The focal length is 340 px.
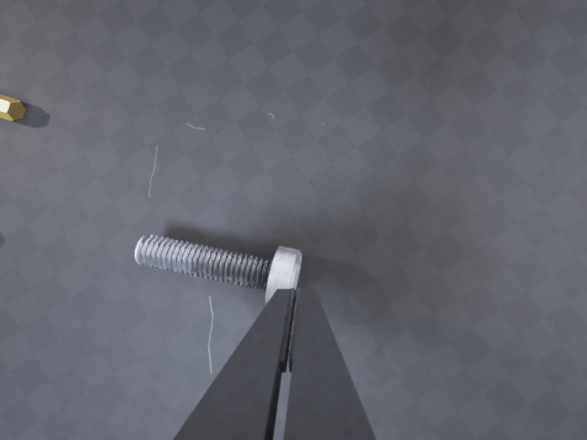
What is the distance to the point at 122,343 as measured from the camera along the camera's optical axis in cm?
14.2

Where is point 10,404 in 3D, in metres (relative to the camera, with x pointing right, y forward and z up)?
(-0.114, 0.146, -0.075)

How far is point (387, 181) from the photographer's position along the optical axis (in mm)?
133

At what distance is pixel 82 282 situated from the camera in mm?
145

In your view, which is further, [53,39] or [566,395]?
[53,39]

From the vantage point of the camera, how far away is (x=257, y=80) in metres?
0.141

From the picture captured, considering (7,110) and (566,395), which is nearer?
(566,395)

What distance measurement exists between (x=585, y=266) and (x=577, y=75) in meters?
0.076

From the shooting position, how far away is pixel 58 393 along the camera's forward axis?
0.144 meters

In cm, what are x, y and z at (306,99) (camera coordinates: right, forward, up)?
(0.6, 13.8, 5.0)

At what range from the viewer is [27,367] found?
5.75 inches

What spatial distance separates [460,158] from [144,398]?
0.523ft

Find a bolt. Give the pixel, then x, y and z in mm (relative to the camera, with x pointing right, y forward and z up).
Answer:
[221,263], at (-25, 123, -15)

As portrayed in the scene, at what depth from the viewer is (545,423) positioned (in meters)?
0.122

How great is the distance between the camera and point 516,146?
0.127 metres

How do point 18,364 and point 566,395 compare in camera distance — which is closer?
point 566,395

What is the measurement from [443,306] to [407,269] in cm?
2.0

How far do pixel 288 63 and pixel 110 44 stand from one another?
0.250ft
